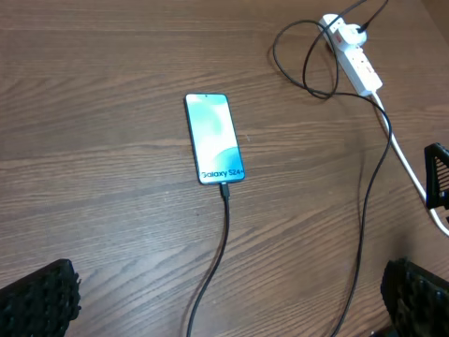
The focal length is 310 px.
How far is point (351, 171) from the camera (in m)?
0.571
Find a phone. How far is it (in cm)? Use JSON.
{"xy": [219, 163], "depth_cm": 47.6}
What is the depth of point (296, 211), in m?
0.500
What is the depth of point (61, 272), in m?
0.089
